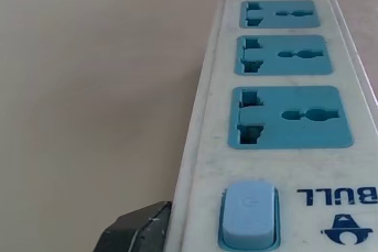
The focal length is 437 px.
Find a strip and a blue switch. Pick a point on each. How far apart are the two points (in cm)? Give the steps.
Strip: at (293, 195), depth ~ 10.1 cm
Blue switch: at (248, 213), depth ~ 9.2 cm
Gap in the image plane ~ 1.1 cm
Depth gap = 10.1 - 9.2 = 0.9 cm
Straight-line distance = sqrt(gap in the image plane**2 + depth gap**2) = sqrt(1.1**2 + 0.9**2) = 1.4 cm
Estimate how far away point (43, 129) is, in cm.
17.6
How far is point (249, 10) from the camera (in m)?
0.191
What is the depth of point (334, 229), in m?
0.092
